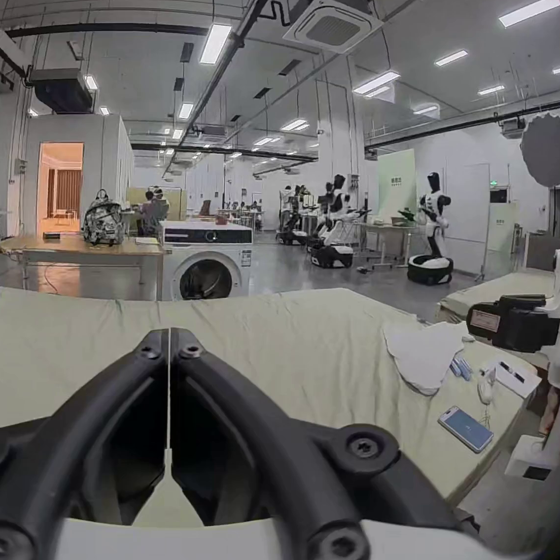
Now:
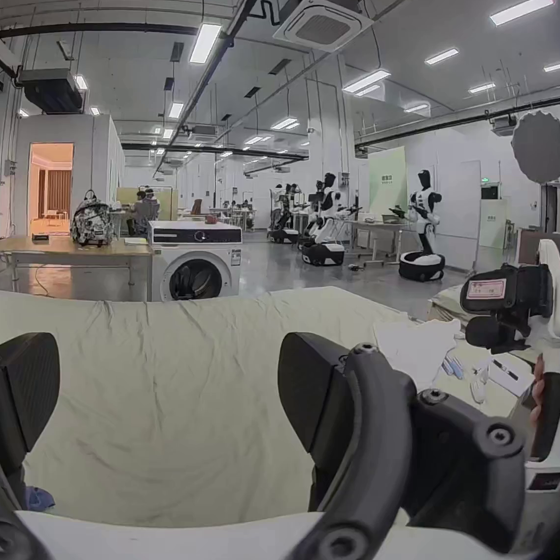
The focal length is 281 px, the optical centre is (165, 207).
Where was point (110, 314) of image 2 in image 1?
[122, 312]
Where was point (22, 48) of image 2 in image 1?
[33, 48]
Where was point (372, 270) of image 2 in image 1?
[381, 273]
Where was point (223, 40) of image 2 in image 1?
[233, 40]
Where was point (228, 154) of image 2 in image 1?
[238, 154]
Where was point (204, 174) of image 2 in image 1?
[213, 174]
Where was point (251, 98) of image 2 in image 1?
[261, 99]
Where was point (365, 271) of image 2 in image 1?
[373, 274]
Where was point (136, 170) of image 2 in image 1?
[145, 170]
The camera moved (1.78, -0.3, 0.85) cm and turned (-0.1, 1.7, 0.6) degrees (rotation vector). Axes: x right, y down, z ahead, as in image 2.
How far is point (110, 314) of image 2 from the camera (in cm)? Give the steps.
In image 1: (122, 312)
Lens distortion: too large to triangulate
Depth by eye ≈ 102.4 cm
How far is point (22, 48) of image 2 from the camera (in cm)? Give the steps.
In image 1: (33, 48)
Lens distortion: too large to triangulate
Depth by eye ≈ 543.1 cm
